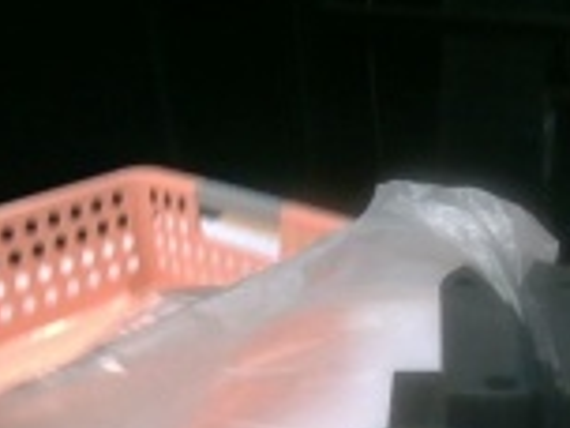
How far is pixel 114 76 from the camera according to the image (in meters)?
1.396

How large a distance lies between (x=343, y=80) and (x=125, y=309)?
1.084 metres

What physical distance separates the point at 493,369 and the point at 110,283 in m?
0.517

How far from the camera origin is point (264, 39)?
153.0cm

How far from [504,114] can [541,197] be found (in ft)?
0.907

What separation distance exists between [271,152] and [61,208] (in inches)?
41.45

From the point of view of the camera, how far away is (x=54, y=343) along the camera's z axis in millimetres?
530

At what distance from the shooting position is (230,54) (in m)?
1.514

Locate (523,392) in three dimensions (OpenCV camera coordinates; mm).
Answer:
(24, 18, 78)

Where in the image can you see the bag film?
[271,399]

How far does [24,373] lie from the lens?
0.500m

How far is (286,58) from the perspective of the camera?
155.3 cm

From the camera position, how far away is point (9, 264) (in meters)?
0.535

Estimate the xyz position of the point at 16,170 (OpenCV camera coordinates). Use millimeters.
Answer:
(-380, -57, 1300)

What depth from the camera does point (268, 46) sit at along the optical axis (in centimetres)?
153.9
